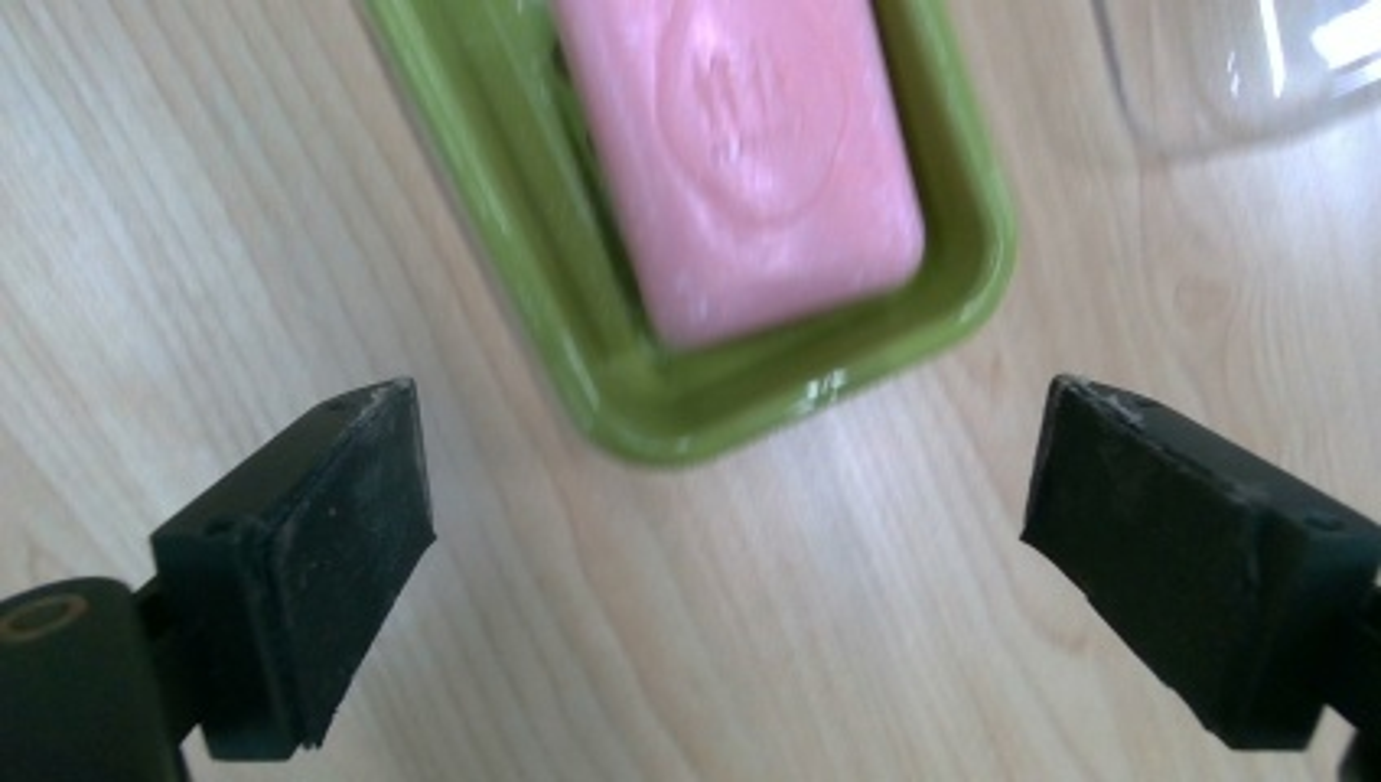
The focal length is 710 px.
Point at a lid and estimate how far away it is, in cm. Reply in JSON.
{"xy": [1236, 83], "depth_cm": 17.4}
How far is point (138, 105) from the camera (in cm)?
14.7
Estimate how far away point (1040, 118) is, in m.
0.171
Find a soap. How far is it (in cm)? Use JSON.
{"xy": [740, 148], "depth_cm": 12.2}
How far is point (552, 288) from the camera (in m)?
0.129
